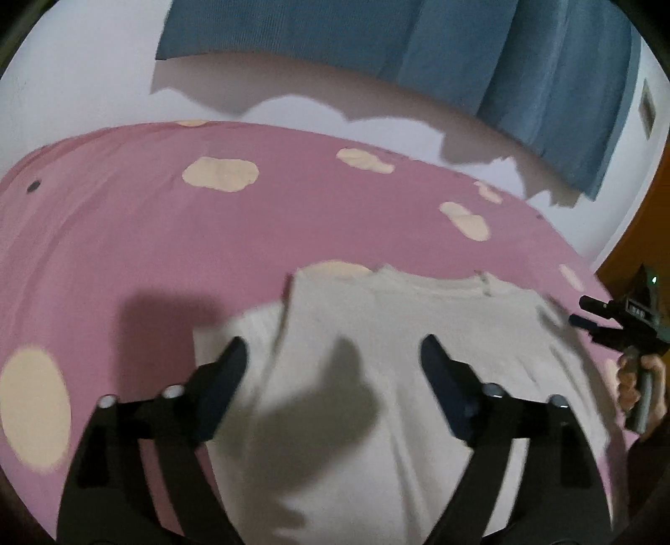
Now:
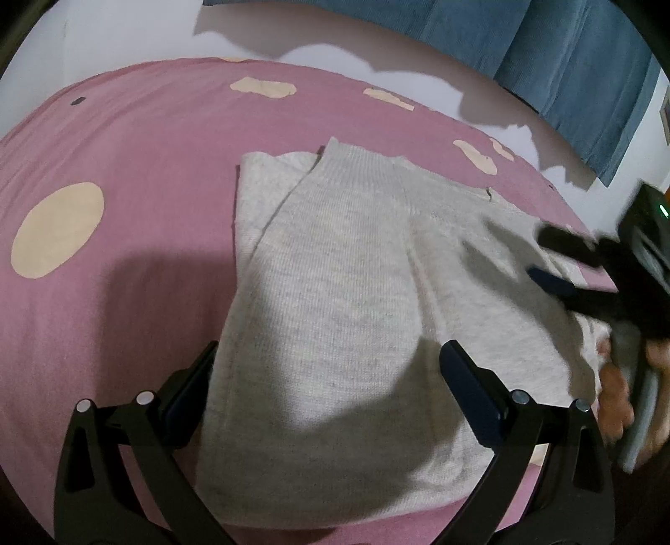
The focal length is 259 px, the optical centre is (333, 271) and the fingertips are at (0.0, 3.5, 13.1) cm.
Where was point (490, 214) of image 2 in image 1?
[489, 319]
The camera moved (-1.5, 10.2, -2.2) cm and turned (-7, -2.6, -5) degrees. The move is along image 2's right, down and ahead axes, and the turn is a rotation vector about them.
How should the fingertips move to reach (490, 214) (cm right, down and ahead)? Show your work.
Same point in image 1: (489, 319)
Lens distortion: too large to triangulate
Depth by eye ≈ 24.2 cm
Right of the camera ≈ 17.2 cm
Down from the camera ≈ -6.2 cm
From the fingertips = (right, down, depth) - fingertips = (17.2, -6.2, 24.2) - (0.0, 3.5, 13.1) = (17.2, -9.7, 11.1) cm
Would closing now pinch that exact spot? no
